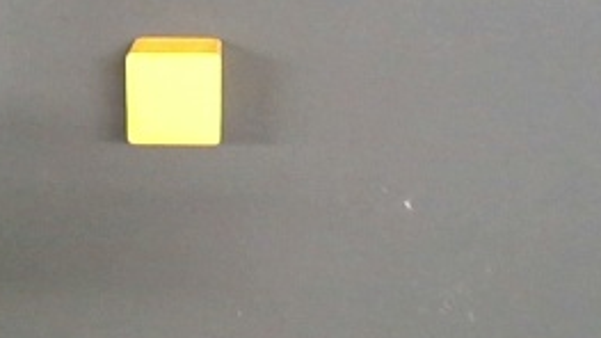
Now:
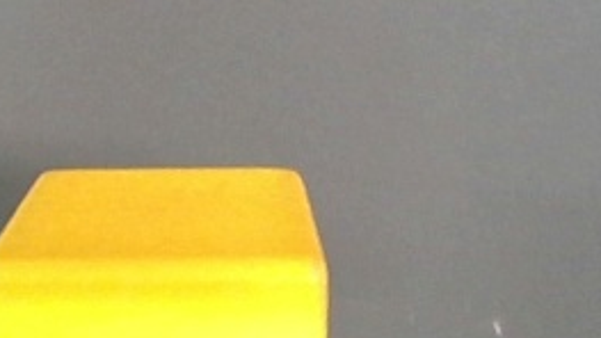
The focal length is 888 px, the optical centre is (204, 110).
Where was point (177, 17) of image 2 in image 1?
out of view
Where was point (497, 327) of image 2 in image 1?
[406, 203]
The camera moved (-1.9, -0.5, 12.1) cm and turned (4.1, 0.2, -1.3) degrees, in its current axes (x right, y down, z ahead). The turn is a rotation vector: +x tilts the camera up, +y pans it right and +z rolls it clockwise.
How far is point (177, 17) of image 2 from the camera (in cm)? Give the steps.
In image 1: out of view, so can't triangulate
Depth: about 39.6 cm
